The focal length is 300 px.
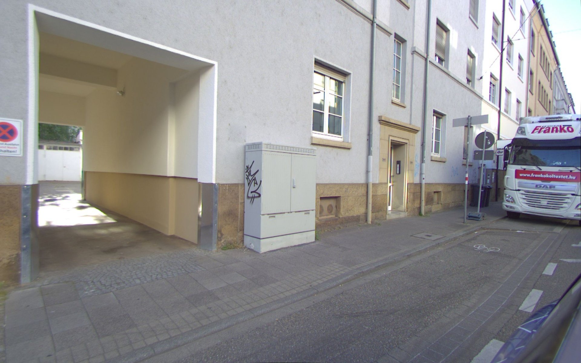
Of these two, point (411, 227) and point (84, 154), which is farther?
point (84, 154)

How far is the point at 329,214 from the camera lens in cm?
742

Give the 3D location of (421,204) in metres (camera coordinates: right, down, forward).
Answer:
(4.85, 0.91, 10.79)

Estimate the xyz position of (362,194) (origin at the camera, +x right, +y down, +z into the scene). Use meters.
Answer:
(2.06, 0.44, 8.13)

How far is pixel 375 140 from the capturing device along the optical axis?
8.58 meters

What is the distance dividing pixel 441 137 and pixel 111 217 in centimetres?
1223

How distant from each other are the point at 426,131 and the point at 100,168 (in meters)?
11.5

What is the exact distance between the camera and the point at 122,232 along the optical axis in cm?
629

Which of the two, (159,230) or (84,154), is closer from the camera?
(159,230)

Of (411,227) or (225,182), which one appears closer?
(225,182)

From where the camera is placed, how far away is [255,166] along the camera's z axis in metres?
5.28

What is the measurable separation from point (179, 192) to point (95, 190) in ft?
23.9

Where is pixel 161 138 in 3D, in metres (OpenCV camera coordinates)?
(-2.69, -0.82, 6.45)

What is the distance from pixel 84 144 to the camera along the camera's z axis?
40.9 feet

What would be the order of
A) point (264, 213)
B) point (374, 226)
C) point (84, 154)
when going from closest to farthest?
point (264, 213) → point (374, 226) → point (84, 154)

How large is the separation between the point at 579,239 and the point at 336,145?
6512mm

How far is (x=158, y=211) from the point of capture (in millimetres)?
6790

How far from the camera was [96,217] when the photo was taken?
7931mm

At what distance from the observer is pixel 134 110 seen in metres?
7.76

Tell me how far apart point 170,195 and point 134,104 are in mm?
3026

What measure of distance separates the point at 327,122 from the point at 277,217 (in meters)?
3.74

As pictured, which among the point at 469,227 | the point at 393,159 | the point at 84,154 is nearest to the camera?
the point at 469,227

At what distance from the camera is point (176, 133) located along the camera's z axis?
6.20 m
